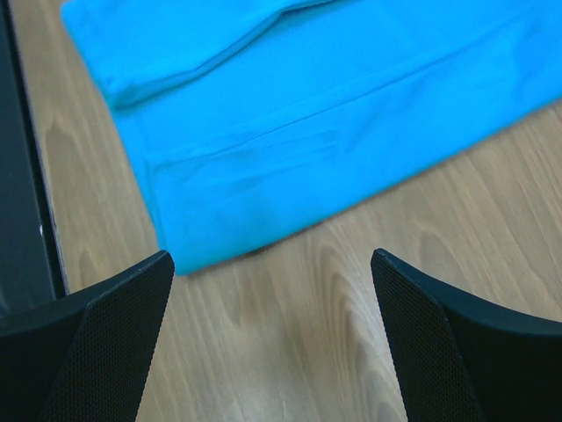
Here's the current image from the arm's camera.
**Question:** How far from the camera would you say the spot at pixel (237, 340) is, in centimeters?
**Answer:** Depth: 23.7 centimeters.

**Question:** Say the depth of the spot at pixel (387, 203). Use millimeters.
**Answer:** Looks like 246 millimeters.

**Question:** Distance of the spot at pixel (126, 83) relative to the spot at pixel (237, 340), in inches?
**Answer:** Somewhere around 8.0 inches.

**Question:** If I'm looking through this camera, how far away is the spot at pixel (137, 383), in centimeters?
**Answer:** 11.5 centimeters from the camera.

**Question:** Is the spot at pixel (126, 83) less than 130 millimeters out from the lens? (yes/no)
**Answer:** No.

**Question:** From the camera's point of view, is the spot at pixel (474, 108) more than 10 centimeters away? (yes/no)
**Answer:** Yes.

